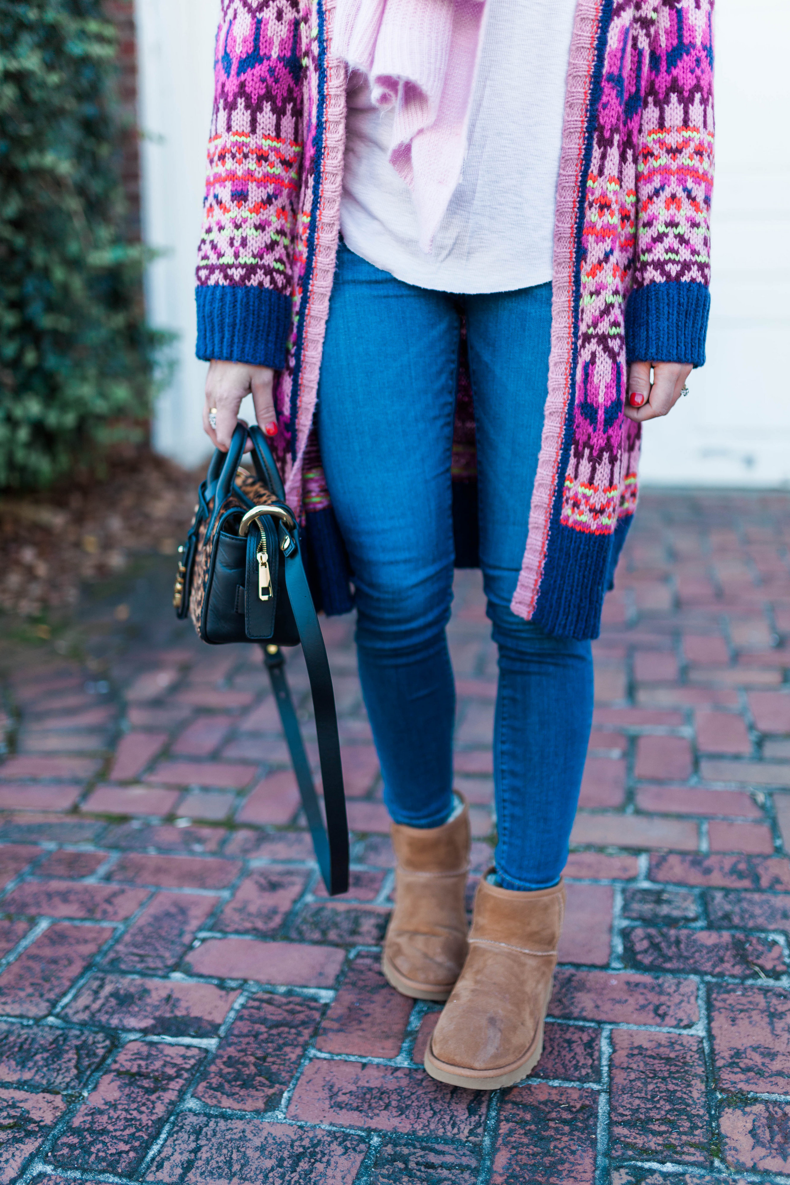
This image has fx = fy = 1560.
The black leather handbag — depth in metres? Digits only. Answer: 1.77
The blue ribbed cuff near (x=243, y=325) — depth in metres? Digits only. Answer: 1.81
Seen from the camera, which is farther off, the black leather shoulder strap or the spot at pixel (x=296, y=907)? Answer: spot at pixel (x=296, y=907)
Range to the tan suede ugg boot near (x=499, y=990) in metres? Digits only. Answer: 1.88
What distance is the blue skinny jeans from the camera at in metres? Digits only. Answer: 1.86
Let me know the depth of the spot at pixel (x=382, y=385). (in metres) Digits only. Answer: 1.82
